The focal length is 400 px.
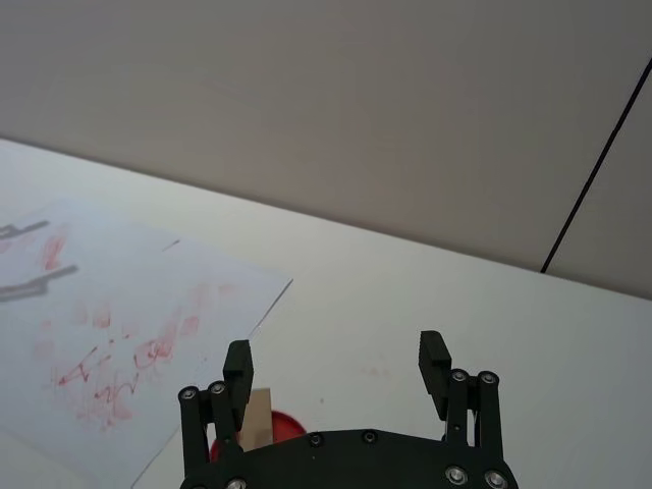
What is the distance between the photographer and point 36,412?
27.4cm

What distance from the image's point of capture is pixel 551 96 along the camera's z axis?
335 mm

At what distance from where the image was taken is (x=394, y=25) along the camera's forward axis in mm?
333

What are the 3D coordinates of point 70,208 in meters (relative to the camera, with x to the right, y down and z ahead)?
(-0.282, -0.040, 0.435)

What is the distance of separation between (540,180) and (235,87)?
0.32 metres

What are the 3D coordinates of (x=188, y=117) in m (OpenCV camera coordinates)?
(-0.156, -0.142, 0.447)

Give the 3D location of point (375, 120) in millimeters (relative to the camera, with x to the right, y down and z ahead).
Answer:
(46, -120, 388)

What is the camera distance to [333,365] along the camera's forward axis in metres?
0.32

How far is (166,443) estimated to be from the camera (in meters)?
0.27

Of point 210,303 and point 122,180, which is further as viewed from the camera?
point 122,180

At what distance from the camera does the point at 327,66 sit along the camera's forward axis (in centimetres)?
36.8

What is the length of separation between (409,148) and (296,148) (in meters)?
0.12

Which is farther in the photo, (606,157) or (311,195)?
(311,195)

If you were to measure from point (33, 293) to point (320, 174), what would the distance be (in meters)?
0.29

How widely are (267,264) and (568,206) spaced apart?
30.4cm

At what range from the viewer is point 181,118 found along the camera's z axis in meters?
0.45

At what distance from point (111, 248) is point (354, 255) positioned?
0.24 meters

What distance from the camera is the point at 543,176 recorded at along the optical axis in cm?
38.1

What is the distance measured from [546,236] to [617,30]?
19.8 centimetres

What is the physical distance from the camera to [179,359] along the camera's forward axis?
1.023 ft
